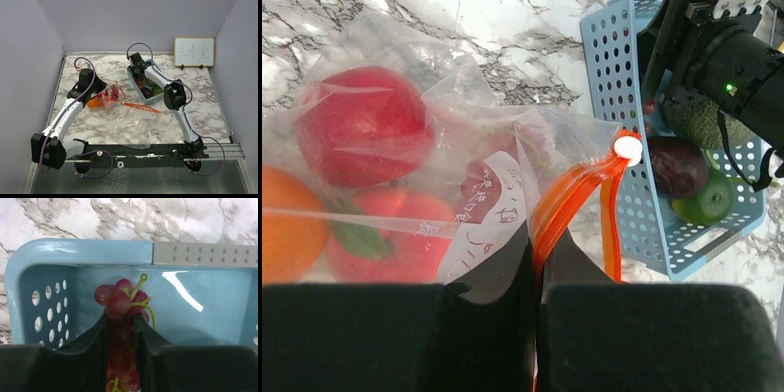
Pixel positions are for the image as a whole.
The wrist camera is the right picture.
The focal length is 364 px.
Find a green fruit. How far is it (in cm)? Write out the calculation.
Location: (708, 202)
Edge pixels: (684, 220), (730, 181)
Size in the image = sqrt((730 - 684)^2 + (220 - 181)^2) = 60 px
True size ≈ 7.0 cm
Depth = focal length * true size / size in the image = 364 * 7.0 / 60 = 42.5 cm
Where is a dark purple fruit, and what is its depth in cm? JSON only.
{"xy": [677, 165], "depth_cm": 38.7}
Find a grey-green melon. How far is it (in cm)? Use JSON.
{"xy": [697, 118], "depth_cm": 38.6}
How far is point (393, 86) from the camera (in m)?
0.249
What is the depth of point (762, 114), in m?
0.258
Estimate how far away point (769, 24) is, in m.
0.629
